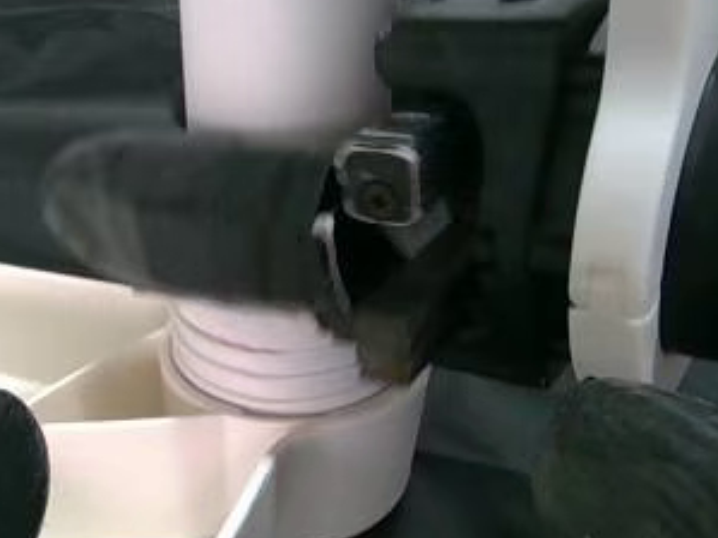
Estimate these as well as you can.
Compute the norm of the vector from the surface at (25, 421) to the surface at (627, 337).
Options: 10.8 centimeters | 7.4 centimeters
7.4 centimeters
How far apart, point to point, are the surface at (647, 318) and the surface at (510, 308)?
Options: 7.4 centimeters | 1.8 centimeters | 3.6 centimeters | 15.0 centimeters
1.8 centimeters
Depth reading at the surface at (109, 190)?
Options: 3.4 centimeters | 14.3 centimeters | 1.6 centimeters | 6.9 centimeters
14.3 centimeters
